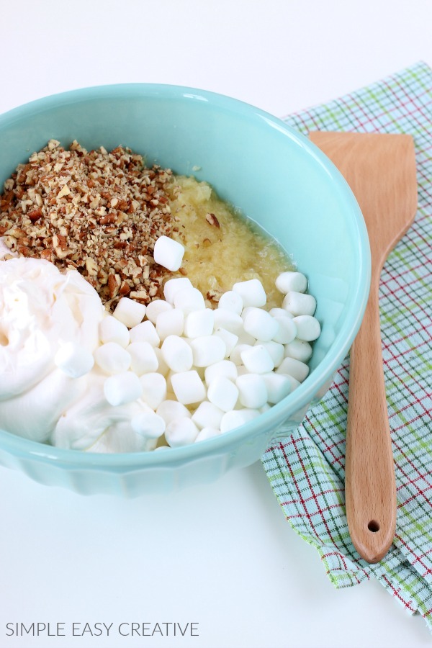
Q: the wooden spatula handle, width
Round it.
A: 1 in
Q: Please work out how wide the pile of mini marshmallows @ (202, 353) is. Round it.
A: 5 in
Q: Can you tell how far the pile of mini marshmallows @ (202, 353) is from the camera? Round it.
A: 23 in
